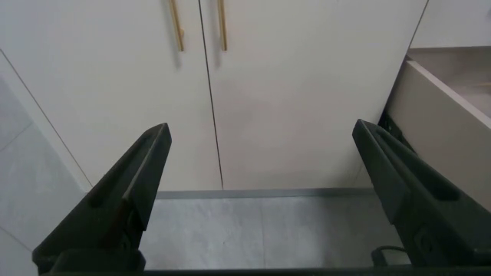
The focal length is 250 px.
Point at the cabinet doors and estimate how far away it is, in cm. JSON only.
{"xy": [207, 92], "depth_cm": 54.1}
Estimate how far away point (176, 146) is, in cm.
64.0
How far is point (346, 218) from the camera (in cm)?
80.0
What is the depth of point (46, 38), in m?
0.462
